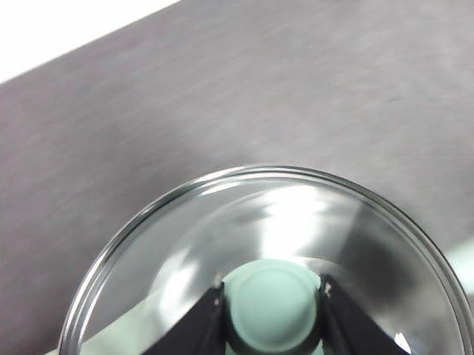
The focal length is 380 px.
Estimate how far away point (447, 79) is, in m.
0.47
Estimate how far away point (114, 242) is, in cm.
16.1
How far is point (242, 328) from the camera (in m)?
0.10
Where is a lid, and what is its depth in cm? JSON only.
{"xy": [286, 216], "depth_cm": 18.5}
